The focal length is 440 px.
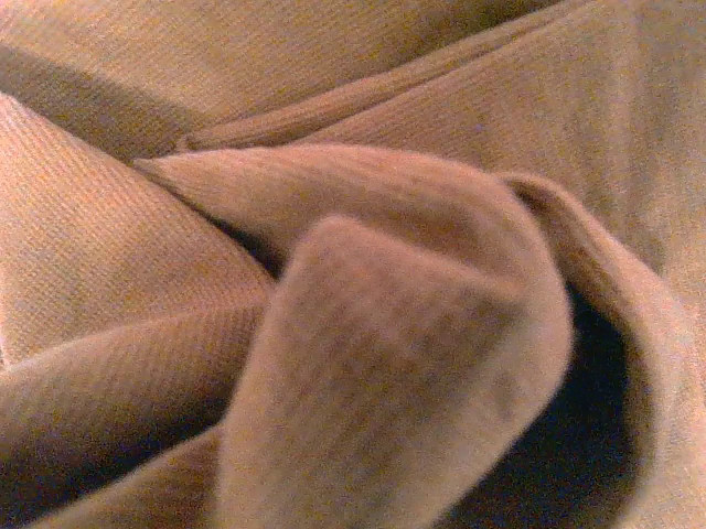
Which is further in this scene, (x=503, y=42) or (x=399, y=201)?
(x=503, y=42)

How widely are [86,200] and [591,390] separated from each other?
0.098 metres

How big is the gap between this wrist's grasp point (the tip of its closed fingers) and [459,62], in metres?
0.083

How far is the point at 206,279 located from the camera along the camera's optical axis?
0.081m

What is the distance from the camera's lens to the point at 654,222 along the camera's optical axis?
0.354 feet

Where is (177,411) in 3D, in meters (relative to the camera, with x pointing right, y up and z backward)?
(-0.027, -0.023, -0.068)

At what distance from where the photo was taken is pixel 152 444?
67mm

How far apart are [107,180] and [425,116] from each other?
0.067 meters

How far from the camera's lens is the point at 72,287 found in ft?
0.273

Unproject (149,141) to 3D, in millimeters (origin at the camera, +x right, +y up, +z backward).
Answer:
(-42, 27, -91)

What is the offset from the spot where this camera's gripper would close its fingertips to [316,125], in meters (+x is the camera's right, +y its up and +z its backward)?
(-0.007, 0.065, 0.000)

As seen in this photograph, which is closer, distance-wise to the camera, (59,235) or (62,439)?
(62,439)

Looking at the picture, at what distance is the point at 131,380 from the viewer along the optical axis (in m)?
0.066

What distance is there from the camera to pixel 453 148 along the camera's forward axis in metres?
0.097

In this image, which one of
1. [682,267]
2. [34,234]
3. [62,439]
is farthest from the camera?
[682,267]

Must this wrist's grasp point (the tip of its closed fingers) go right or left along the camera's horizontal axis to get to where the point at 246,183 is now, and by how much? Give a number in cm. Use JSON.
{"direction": "left", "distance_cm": 2.0}

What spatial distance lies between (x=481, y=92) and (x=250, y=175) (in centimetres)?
5.5

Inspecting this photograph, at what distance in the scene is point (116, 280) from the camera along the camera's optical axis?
8.3 centimetres

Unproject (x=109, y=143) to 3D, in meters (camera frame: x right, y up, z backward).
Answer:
(-0.050, 0.026, -0.091)

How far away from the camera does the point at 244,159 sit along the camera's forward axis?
8.3 centimetres

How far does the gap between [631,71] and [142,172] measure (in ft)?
0.371

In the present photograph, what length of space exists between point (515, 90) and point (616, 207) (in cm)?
3.9

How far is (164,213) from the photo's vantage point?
8.4cm

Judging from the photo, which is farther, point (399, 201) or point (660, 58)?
point (660, 58)

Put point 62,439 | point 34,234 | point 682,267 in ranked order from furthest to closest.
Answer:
point 682,267 > point 34,234 > point 62,439

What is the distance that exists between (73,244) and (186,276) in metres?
0.023
